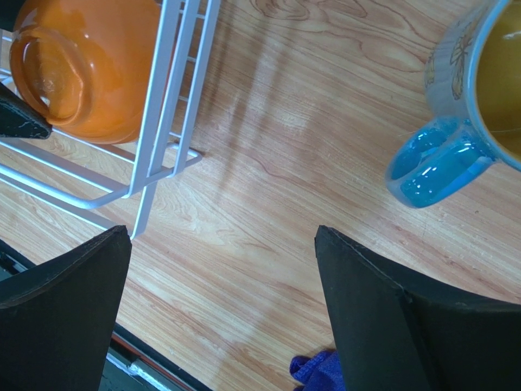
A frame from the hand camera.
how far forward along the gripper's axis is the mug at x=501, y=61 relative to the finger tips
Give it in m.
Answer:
~0.11 m.
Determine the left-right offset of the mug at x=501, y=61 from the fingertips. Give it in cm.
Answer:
Right 17 cm.
